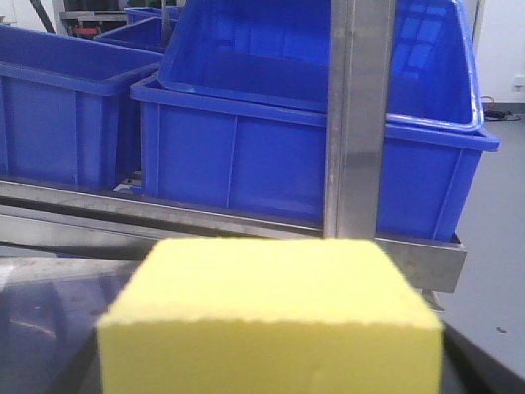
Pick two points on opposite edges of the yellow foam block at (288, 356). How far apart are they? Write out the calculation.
Actual size ~ 5.1 cm
Edge pixels: (101, 356), (440, 356)
Size in the image = 440 - 101 = 339 px
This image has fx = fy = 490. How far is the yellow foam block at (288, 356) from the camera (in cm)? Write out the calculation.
Distance = focal length * actual size / size in the image = 490 * 5.1 / 339 = 7.4 cm
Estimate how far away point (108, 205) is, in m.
0.662
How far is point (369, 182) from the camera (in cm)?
57.8
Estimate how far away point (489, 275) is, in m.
2.120
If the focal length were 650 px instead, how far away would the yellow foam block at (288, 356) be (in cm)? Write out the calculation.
Distance = focal length * actual size / size in the image = 650 * 5.1 / 339 = 9.8 cm
